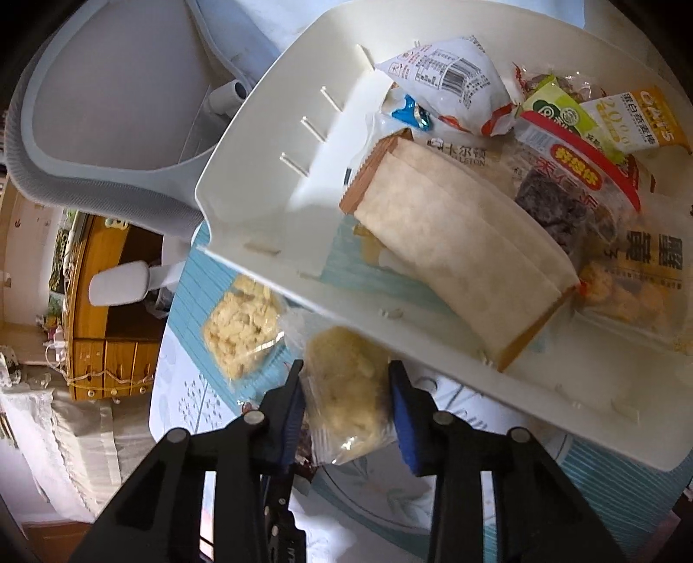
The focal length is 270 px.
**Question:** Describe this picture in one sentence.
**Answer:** A black two-fingered gripper is at a clear packet of pale yellowish food beside a white bin of assorted packaged snacks, on a table with a patterned cloth.

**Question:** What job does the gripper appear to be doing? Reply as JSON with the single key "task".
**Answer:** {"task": "moving packaged snacks between the table and the bin"}

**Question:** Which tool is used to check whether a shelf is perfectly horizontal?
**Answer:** A spirit level

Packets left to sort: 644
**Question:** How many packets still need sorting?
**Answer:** 644 packets

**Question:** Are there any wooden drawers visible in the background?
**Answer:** Yes, there are.

**Question:** I'd like to know which is nearer the camera: the white bin at (259,143) or the tan paper bag at (458,251).
**Answer:** The tan paper bag

